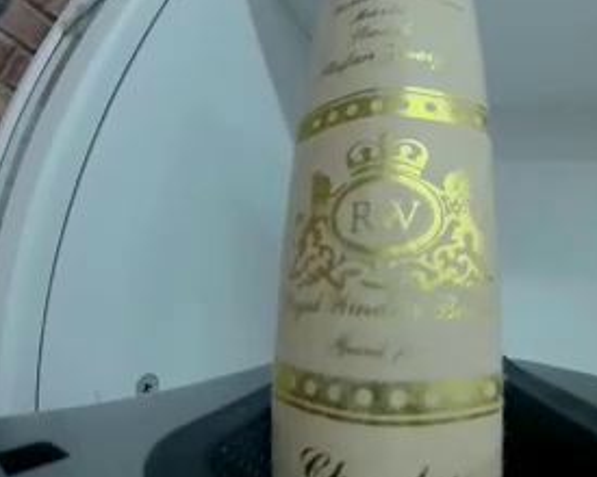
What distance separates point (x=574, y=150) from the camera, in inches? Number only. 8.7
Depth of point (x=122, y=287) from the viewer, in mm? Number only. 166
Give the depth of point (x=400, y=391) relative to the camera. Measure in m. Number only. 0.067
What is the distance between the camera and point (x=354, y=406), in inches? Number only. 2.8
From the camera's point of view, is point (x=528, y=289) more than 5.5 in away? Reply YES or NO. YES.
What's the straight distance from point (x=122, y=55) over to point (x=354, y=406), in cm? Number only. 17.5
